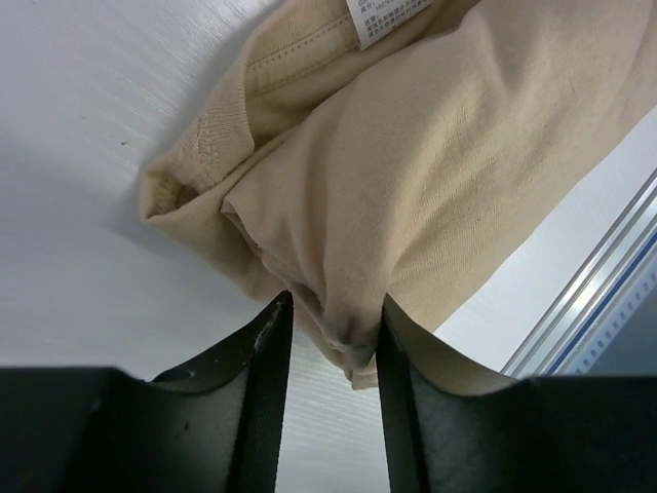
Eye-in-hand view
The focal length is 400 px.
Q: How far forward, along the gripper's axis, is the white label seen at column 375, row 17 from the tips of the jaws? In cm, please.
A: 7 cm
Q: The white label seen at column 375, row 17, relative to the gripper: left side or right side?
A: right
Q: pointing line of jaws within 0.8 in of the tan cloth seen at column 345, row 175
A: no
